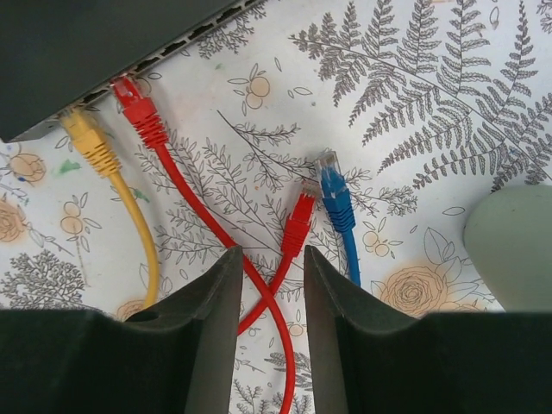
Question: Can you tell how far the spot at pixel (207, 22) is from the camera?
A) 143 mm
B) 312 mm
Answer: A

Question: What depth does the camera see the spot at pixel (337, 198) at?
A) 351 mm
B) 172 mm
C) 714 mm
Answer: B

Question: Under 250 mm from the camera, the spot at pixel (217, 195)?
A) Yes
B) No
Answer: A

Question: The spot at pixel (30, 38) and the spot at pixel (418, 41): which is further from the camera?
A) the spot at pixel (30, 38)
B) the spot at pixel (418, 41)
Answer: B

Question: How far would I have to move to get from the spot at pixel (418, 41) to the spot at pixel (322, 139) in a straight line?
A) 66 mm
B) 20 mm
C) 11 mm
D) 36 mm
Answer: A

